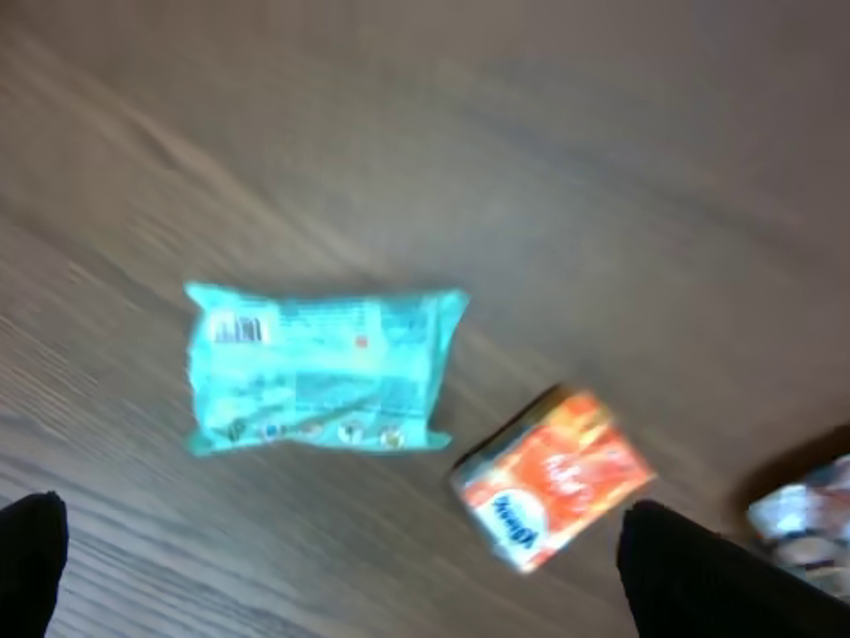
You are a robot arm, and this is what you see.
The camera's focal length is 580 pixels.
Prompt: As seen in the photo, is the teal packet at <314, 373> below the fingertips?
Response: no

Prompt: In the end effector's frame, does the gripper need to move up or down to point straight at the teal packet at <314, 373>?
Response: down

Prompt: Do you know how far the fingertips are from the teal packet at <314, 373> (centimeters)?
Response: 17.3 cm

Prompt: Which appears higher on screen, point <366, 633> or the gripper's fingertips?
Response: the gripper's fingertips

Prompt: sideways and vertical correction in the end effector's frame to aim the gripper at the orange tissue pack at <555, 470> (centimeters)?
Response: 9.4 cm right, 10.2 cm down

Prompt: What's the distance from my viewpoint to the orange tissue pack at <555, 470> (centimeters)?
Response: 26.2 cm

